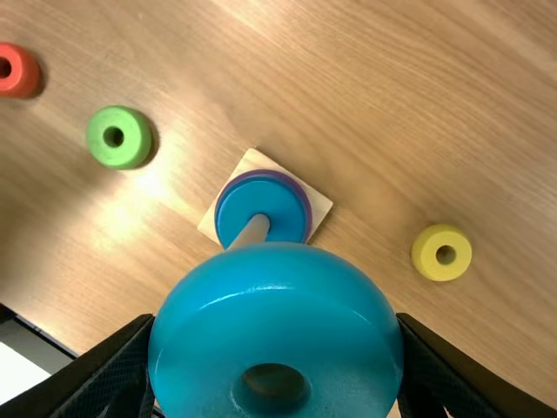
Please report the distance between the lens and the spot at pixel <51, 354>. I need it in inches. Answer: 13.9 inches.
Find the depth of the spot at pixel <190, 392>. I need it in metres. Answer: 0.077 metres.
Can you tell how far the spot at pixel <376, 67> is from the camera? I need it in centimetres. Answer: 28.2 centimetres.
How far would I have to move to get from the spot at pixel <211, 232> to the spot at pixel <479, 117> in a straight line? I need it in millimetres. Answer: 247 millimetres.
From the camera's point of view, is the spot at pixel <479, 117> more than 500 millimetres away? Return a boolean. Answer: False
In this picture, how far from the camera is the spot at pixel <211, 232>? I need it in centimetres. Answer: 28.6 centimetres.
